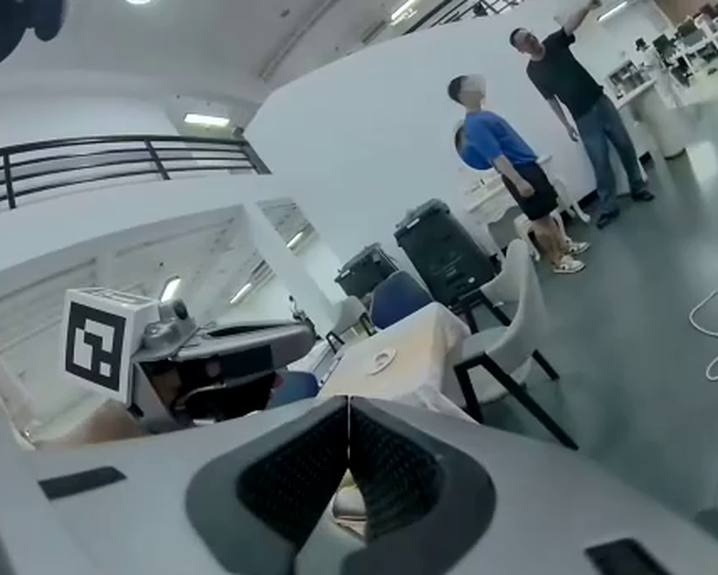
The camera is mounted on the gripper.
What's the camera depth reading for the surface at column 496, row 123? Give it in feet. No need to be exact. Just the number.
5

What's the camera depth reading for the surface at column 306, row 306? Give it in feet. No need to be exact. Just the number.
9

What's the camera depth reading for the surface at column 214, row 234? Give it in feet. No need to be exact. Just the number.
11

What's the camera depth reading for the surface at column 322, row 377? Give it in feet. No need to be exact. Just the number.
8

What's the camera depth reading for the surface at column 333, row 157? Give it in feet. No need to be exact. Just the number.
10

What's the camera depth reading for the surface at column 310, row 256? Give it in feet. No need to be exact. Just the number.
21

